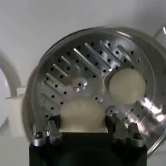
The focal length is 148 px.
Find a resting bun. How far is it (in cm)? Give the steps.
Location: (127, 86)
Endpoints: (114, 99), (140, 73)
Size in the image = sqrt((140 - 114)**2 + (99 - 73)**2) = 37 px
Actual size ~ 7.3 cm
Distance = focal length * actual size / size in the image = 148 * 7.3 / 37 = 29.2 cm
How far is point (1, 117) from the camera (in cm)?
45.5
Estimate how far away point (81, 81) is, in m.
0.321
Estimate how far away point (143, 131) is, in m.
0.350
